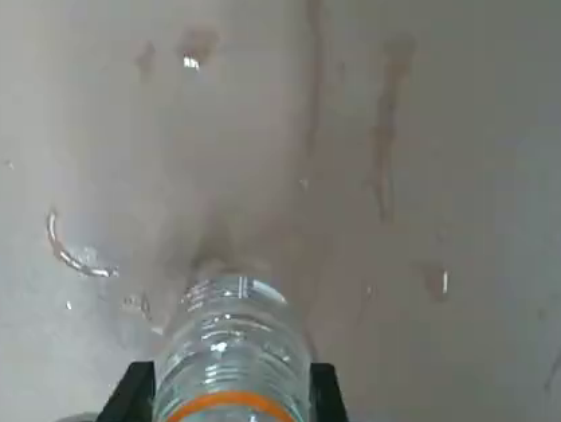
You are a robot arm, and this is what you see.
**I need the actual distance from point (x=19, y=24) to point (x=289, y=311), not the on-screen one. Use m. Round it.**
Straight line: 0.17 m.

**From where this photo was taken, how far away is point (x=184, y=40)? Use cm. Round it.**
I'd estimate 22 cm.

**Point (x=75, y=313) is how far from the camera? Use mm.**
It's 230 mm away.

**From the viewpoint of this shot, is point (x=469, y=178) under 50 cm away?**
yes

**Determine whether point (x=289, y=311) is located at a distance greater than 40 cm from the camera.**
no

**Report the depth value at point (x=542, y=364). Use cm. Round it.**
Roughly 25 cm.

